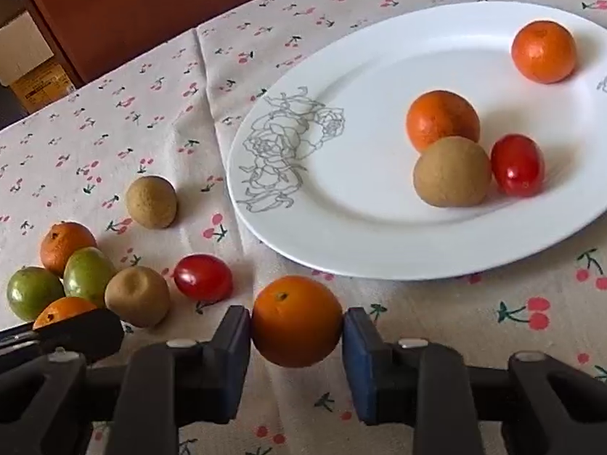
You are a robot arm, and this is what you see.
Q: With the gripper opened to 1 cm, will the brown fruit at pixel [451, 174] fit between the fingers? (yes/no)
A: No
